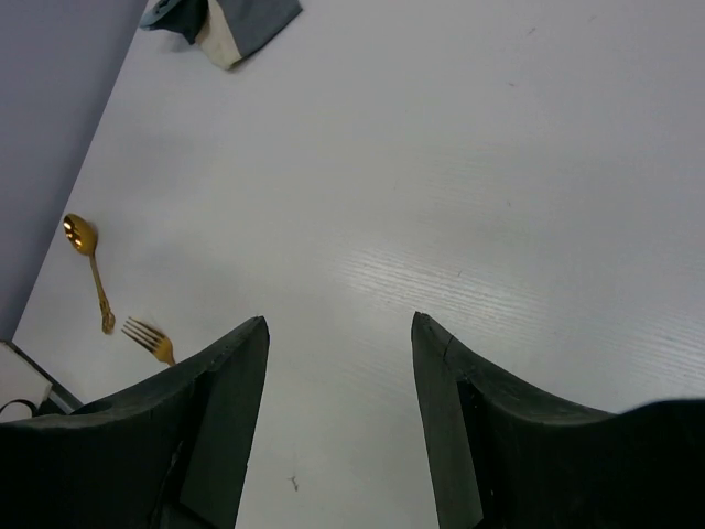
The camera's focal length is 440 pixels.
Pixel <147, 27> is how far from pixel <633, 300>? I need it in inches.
Around 25.2 in.
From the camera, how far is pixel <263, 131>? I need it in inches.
Around 19.0 in.
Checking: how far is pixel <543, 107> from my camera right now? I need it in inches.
Around 13.1 in.
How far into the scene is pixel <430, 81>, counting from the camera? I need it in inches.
Around 15.2 in.
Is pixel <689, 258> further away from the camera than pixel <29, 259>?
No.
